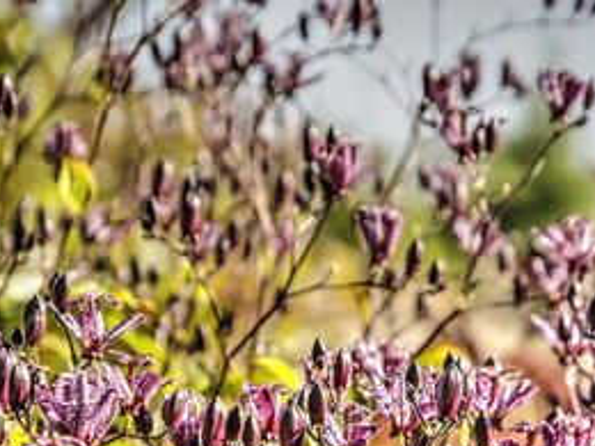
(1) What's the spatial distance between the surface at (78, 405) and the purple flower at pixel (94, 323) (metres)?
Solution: Around 0.05 m.
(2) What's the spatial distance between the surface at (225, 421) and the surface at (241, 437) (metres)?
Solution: Around 0.01 m.
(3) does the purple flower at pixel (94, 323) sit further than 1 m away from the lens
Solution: No
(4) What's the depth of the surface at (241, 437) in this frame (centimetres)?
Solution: It's roughly 46 cm from the lens.
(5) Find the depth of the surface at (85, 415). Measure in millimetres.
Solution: Around 434 mm.
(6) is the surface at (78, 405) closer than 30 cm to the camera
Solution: No
